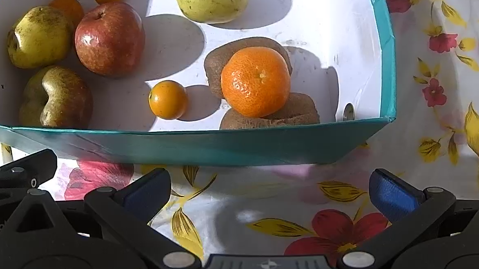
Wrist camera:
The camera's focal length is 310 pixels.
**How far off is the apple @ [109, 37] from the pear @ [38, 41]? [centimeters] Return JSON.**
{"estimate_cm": 6.1}

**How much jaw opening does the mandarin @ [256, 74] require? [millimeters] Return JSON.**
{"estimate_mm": 44}

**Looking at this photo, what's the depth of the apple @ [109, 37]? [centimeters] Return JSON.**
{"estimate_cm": 20.3}

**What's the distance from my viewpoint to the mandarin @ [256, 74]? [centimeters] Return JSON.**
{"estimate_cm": 18.4}

